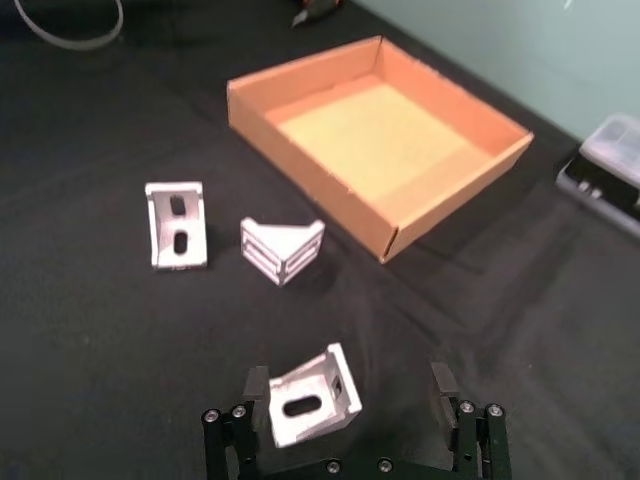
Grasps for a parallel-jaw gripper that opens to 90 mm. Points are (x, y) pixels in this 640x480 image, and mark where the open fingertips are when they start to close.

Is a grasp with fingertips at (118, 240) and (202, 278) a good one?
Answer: No

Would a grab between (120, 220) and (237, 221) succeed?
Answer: Yes

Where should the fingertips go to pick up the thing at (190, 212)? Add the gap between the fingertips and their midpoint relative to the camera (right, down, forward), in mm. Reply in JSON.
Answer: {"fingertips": [[135, 234], [222, 229]], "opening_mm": 57, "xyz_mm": [-96, -6, 269]}

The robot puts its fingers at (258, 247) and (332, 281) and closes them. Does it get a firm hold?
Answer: No

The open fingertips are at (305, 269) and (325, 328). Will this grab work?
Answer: No

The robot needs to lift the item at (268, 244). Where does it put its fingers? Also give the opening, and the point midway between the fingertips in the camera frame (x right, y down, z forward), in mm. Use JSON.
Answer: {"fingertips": [[222, 262], [337, 255]], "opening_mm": 80, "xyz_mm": [-26, 12, 273]}

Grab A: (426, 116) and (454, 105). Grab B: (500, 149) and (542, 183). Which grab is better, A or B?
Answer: A

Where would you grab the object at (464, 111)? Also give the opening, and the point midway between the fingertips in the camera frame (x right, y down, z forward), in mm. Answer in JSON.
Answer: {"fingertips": [[430, 185], [476, 226]], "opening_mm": 53, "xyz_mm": [113, -30, 332]}

